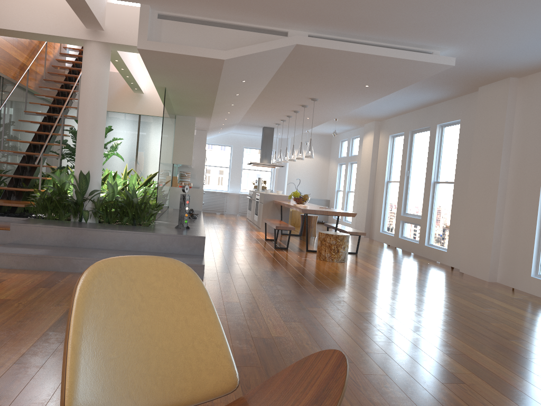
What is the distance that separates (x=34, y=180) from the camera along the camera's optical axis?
659 centimetres

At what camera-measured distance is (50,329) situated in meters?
2.95

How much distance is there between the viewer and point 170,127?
8317 millimetres

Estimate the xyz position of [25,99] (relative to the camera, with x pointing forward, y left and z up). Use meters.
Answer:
(7.45, 3.90, 1.65)

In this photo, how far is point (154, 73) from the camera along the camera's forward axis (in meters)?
5.79

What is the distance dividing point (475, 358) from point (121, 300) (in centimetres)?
254

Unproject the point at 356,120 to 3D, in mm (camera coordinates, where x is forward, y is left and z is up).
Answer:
(10933, -2003, 1929)

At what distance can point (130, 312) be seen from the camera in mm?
1535

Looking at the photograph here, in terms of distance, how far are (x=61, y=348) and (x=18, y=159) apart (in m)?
6.22

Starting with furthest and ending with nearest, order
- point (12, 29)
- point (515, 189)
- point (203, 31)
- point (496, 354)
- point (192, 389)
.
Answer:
point (515, 189)
point (12, 29)
point (203, 31)
point (496, 354)
point (192, 389)

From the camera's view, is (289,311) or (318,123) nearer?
(289,311)

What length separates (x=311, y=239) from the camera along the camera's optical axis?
9465 mm

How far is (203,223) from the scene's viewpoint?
6883mm

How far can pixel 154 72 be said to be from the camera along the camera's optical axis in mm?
5697

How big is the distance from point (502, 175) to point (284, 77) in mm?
3200

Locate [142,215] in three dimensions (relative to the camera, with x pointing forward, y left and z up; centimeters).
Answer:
(583, 160, -16)

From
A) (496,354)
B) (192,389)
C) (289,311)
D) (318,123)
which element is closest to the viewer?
(192,389)

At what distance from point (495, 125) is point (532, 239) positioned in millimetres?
1646

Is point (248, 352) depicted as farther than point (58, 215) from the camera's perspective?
No

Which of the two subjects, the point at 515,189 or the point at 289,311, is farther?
the point at 515,189

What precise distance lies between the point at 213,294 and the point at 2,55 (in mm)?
5030

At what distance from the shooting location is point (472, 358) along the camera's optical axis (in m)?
3.10

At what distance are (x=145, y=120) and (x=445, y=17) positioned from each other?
23.4 feet
